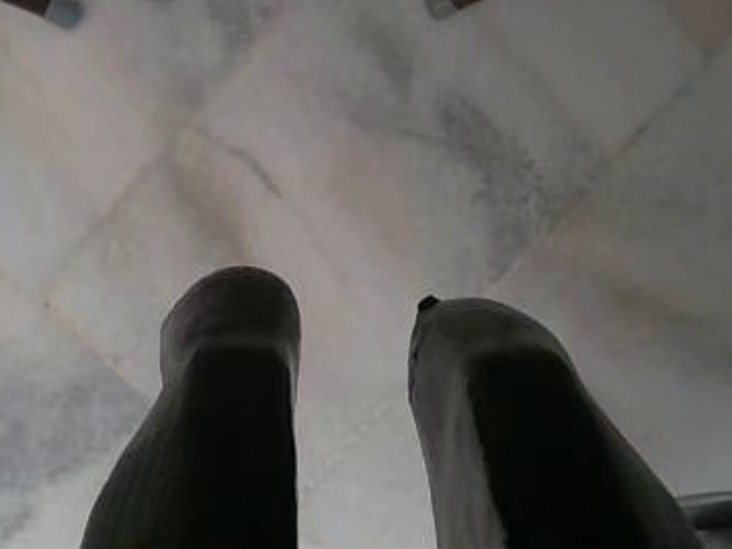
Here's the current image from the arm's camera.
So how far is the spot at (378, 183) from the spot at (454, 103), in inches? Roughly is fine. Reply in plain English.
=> Measured point to point, the spot at (378, 183) and the spot at (454, 103) are 4 in apart.
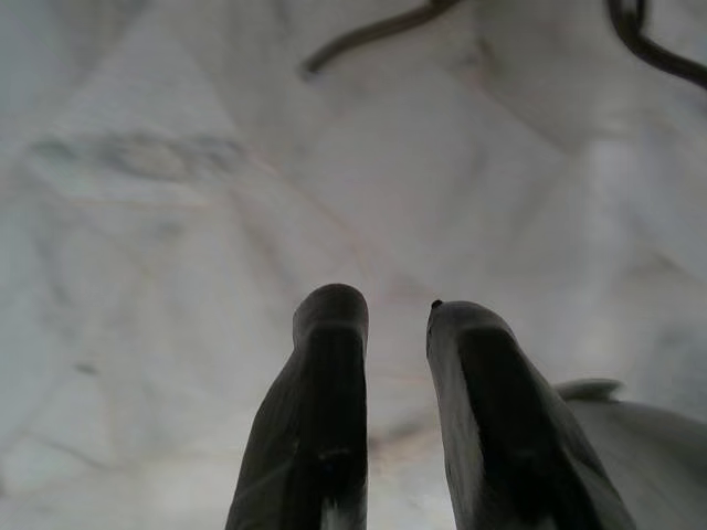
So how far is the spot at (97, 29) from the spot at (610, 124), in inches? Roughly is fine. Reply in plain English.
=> Measured point to point, the spot at (97, 29) and the spot at (610, 124) are 36 in apart.
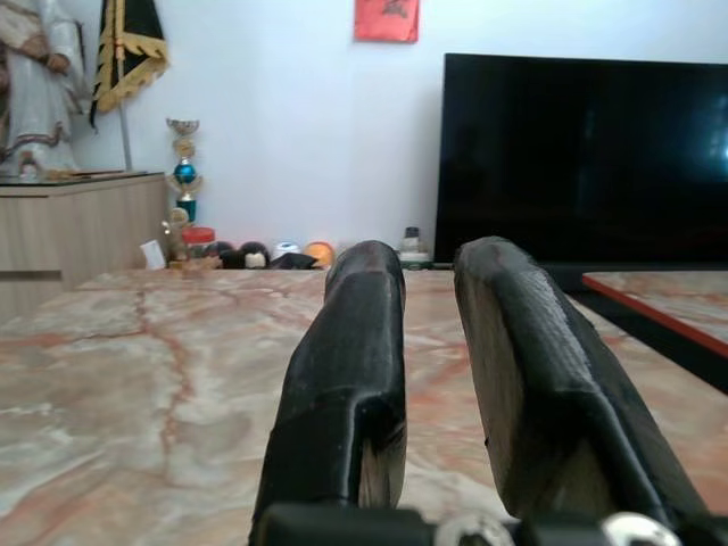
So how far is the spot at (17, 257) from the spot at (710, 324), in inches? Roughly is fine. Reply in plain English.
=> Measured point to point, the spot at (17, 257) and the spot at (710, 324) are 48 in apart.
